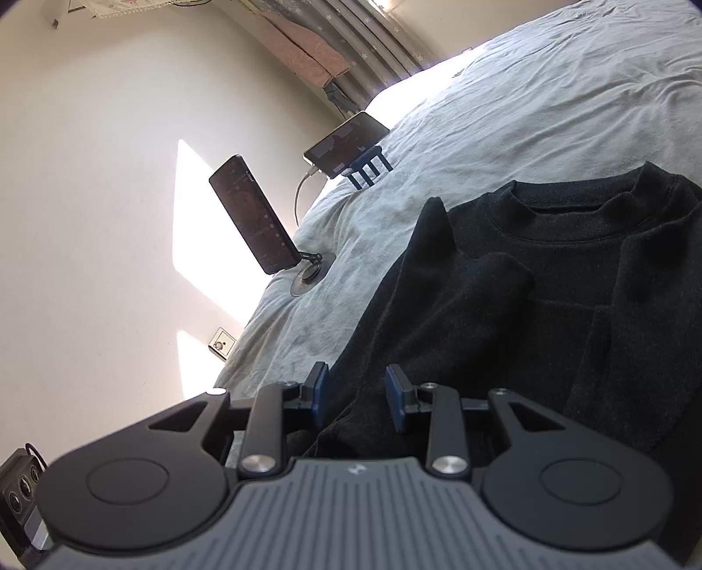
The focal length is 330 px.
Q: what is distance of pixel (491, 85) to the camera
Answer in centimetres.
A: 51.7
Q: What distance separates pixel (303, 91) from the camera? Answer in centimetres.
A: 199.4
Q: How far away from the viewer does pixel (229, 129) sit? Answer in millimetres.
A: 1397
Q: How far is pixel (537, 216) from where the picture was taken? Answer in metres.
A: 0.220
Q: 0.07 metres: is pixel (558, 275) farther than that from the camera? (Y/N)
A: Y
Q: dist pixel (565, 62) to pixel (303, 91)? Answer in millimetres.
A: 2057
